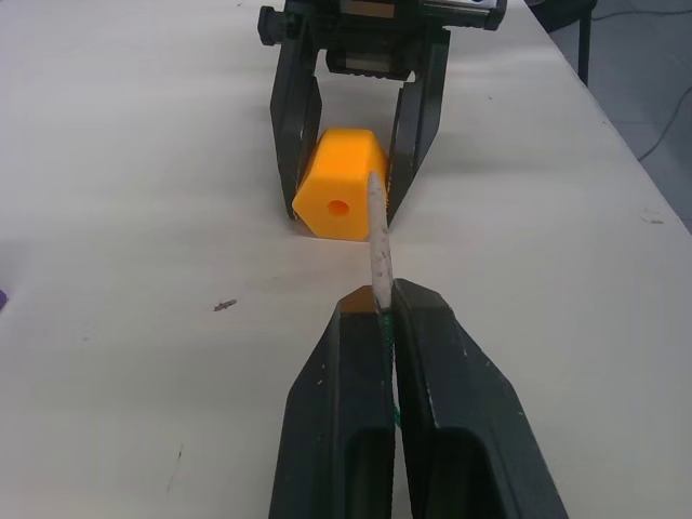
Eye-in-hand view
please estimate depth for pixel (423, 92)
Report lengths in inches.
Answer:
It's 6.0 inches away.
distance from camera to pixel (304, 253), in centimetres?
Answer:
16.1 centimetres or so.
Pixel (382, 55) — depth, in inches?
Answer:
It's 6.5 inches away.
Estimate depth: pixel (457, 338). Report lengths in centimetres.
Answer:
Roughly 7.0 centimetres.
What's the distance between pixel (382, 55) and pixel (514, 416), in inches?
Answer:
The distance is about 5.7 inches.
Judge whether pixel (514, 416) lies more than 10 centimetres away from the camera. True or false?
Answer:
false
